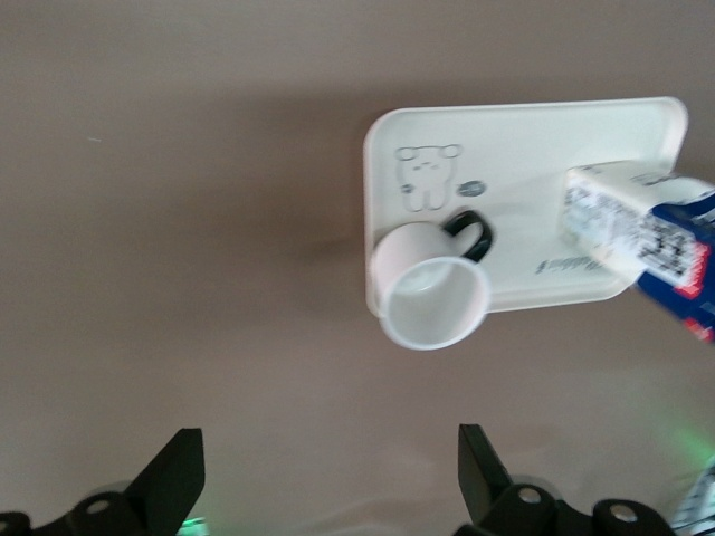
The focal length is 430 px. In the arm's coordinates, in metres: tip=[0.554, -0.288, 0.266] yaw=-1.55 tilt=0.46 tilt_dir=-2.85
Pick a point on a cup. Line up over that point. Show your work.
Cup: pixel (432, 289)
Spot straight below the gripper: (308, 193)
Offset right in the image ≈ 0.122 m
Offset up in the image ≈ -0.115 m
Image right, in the arm's axes = (cos(yaw), sin(yaw)) = (cos(-1.55), sin(-1.55)) = (0.021, -1.000)
Image up, in the arm's axes = (-sin(yaw), cos(yaw)) = (1.000, 0.021)
Move = offset right × image right + offset up × image up = 0.122 × (0.021, -1.000) + (-0.115) × (1.000, 0.021) = (-0.112, -0.124) m
Target = tip + move = (0.554, -0.288) + (-0.112, -0.124) = (0.442, -0.412) m
Length of the move = √((-0.112)² + (-0.124)²) = 0.167 m
Lined up before moving (within 0.02 m)? 0.167 ≥ 0.02, so no
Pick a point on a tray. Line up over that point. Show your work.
Tray: pixel (497, 161)
Spot straight below the gripper: (308, 193)
Offset right in the image ≈ 0.175 m
Offset up in the image ≈ 0.019 m
Image right, in the arm's axes = (cos(yaw), sin(yaw)) = (cos(-1.55), sin(-1.55)) = (0.021, -1.000)
Image up, in the arm's axes = (-sin(yaw), cos(yaw)) = (1.000, 0.021)
Move = offset right × image right + offset up × image up = 0.175 × (0.021, -1.000) + 0.019 × (1.000, 0.021) = (0.023, -0.175) m
Target = tip + move = (0.554, -0.288) + (0.023, -0.175) = (0.577, -0.463) m
Length of the move = √(0.023² + (-0.175)²) = 0.177 m
Lined up before moving (within 0.02 m)? 0.177 ≥ 0.02, so no
